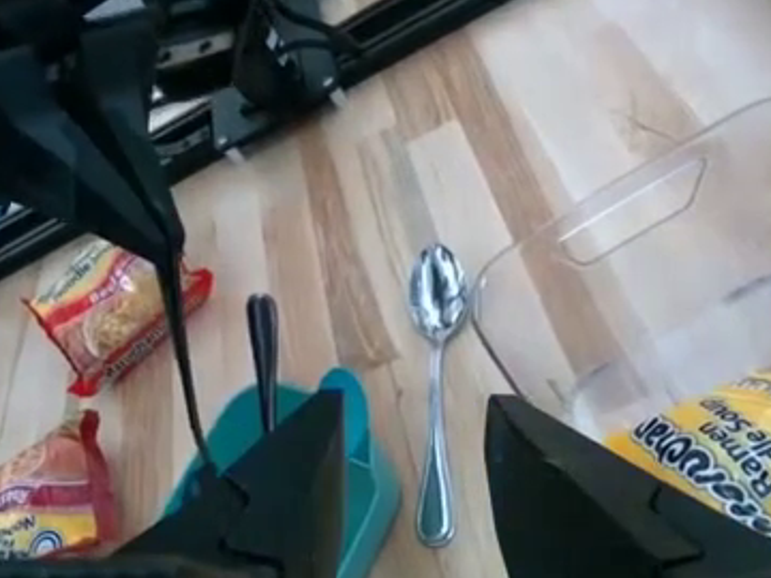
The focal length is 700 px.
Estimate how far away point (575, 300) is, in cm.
39.6
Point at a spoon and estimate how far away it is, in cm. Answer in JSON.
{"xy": [435, 277], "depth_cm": 43.0}
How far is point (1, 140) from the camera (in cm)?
22.3
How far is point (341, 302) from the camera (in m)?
0.478
